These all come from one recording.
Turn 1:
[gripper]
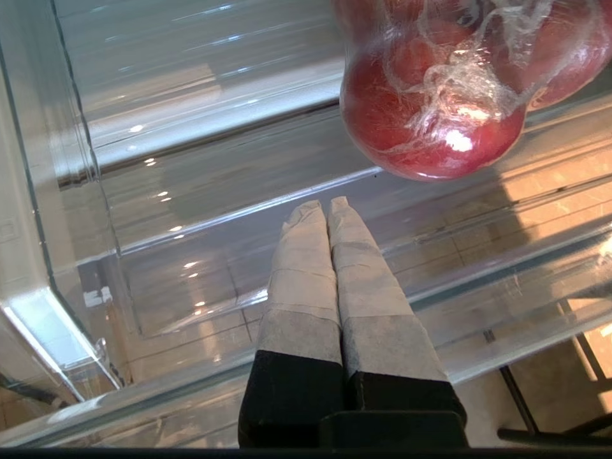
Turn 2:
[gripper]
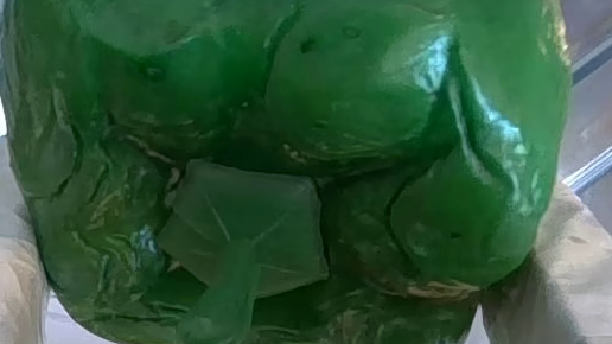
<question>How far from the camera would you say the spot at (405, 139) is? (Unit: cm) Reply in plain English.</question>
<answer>Its depth is about 8.2 cm.</answer>
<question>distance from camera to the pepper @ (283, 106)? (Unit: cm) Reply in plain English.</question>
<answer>Around 8.1 cm.</answer>
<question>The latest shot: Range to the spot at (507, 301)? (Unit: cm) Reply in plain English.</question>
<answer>Around 10.1 cm.</answer>
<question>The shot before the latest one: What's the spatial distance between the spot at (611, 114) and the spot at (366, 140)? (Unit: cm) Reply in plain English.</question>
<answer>About 21.7 cm, straight-line.</answer>
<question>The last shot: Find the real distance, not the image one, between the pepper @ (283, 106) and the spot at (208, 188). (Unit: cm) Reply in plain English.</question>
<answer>Straight line: 1.5 cm.</answer>
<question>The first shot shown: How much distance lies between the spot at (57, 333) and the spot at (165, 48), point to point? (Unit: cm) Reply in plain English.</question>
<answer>roughly 18.9 cm</answer>
